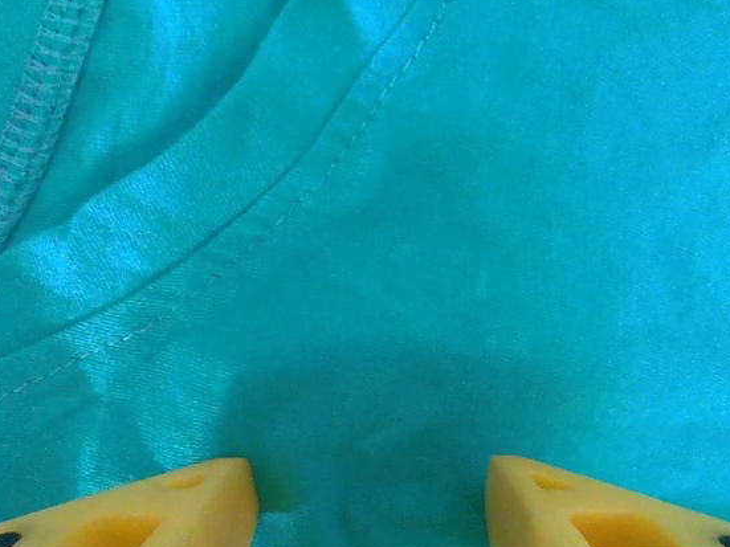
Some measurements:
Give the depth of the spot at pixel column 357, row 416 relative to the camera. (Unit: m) Roughly 0.092 m.
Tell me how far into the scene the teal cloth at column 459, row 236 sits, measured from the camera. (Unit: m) Roughly 0.090 m.
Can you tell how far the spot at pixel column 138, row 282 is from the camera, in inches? Roughly 3.3 in.
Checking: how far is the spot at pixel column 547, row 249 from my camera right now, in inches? Roughly 3.6 in.
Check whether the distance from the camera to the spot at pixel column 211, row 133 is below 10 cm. Yes.
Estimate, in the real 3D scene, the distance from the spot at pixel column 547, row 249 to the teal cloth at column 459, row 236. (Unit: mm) Roughly 16 mm.
